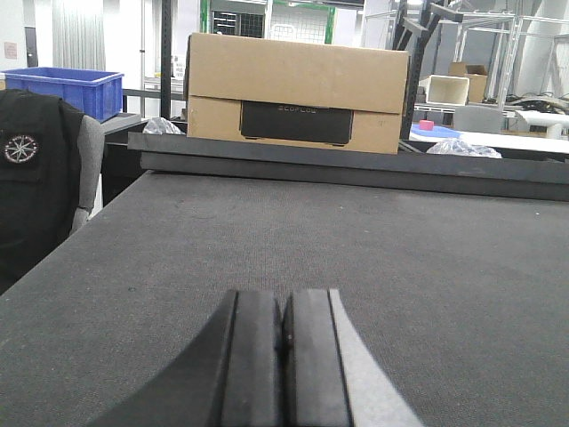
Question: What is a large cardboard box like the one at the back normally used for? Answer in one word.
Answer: Storage

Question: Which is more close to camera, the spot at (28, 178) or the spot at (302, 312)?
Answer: spot at (302, 312)

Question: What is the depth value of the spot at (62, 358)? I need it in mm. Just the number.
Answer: 346

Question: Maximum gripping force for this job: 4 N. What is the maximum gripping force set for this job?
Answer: The maximum gripping force is 4 N.

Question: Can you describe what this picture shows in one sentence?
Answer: A gripper points across a bare dark grey surface towards a large brown cardboard box, with a blue bin and black fabric on the left and some clear plastic at the back.

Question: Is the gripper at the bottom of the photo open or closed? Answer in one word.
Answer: Closed

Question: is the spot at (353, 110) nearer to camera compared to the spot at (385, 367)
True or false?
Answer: False.

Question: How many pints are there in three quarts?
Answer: Six pints

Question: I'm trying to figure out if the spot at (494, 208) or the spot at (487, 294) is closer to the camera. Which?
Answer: spot at (487, 294)

